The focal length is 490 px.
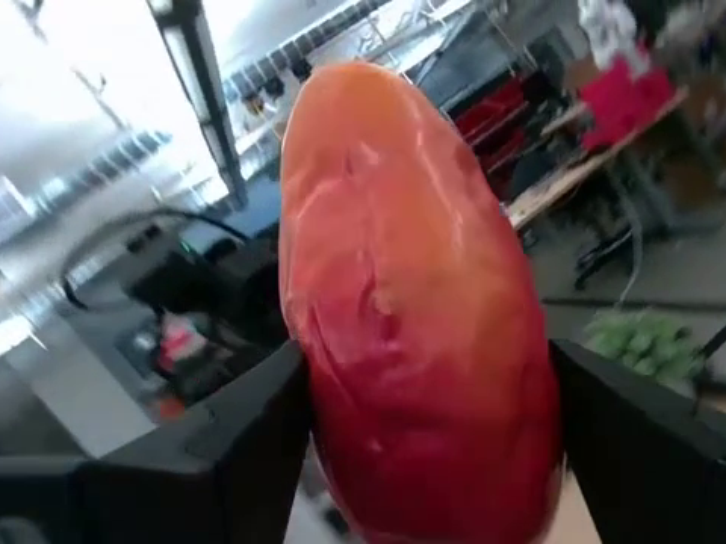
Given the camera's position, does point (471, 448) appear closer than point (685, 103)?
Yes

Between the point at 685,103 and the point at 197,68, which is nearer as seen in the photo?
the point at 197,68

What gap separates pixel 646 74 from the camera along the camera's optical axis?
8.894 ft

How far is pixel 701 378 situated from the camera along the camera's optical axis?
608 millimetres

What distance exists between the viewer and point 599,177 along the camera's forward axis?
9.839 ft

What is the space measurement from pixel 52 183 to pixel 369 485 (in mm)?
4283

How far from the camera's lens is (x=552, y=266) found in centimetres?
380.2

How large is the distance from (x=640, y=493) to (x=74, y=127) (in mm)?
4088

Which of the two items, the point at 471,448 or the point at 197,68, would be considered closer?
the point at 471,448

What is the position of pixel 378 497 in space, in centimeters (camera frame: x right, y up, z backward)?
(0.3, -4.2, -8.9)

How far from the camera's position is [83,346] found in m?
4.85

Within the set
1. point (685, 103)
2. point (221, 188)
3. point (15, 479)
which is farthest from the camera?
point (221, 188)

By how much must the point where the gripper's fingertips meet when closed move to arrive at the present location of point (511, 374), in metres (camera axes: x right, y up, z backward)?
(0.012, 0.001, 0.023)

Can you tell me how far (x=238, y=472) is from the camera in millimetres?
64

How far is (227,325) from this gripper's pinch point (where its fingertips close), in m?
0.34

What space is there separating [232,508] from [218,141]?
3.53m

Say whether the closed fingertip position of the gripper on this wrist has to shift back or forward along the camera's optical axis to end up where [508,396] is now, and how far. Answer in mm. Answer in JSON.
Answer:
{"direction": "back", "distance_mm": 24}

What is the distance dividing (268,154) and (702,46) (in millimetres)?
3534

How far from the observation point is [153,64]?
11.049 ft

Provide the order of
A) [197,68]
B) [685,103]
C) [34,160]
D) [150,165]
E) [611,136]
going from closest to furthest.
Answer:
[197,68], [611,136], [685,103], [34,160], [150,165]

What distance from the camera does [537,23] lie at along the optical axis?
491.2 cm

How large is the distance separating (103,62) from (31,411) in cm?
339.3

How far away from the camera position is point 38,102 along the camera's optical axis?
10.066 feet

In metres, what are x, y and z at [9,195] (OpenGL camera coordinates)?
(-2.512, 0.544, -3.540)

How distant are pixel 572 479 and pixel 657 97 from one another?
2.74 m

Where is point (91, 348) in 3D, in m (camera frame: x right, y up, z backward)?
(-2.664, -0.751, -4.863)

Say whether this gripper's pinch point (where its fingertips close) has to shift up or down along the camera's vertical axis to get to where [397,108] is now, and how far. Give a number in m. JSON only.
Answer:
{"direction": "up", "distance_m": 0.053}
